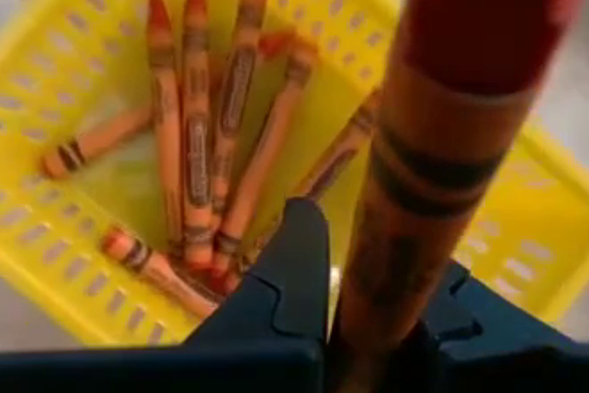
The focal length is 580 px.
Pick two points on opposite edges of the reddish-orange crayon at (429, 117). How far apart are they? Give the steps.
True span ≈ 1.0 cm
Edges: (383, 95), (503, 154)
Apparent span = √((503 − 383)² + (154 − 95)²) = 134 px
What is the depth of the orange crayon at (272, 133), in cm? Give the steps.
True span ≈ 8.0 cm
Edges: (216, 275), (308, 43)
Apparent span = √((308 − 216)² + (275 − 43)²) = 250 px
Depth = focal length × true span ÷ apparent span = 580 × 8.0 ÷ 250 = 18.6 cm
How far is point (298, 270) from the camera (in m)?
0.076
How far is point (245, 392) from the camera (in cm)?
3.5
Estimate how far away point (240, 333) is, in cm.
6.1
